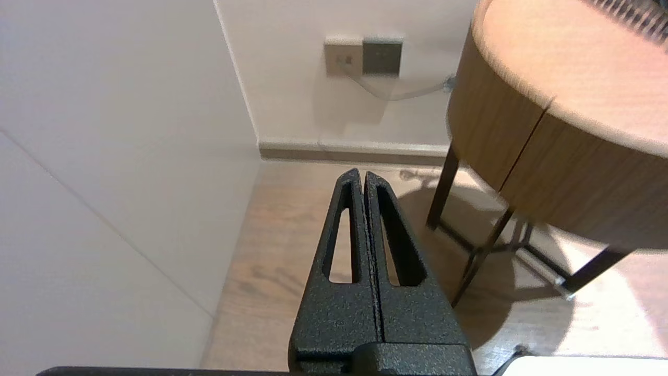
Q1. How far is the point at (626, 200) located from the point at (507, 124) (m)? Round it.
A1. 0.13 m.

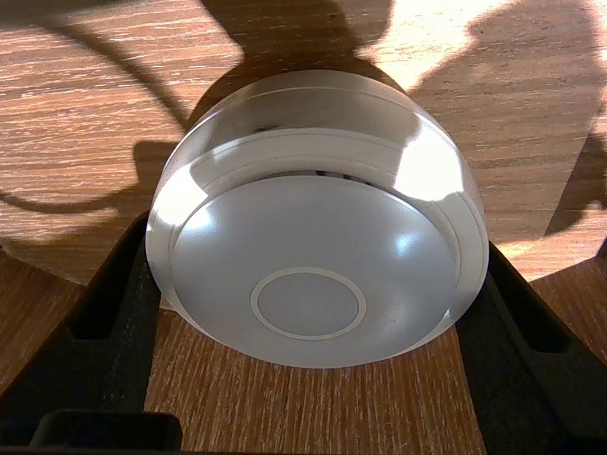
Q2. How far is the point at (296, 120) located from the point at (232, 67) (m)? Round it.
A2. 0.05 m.

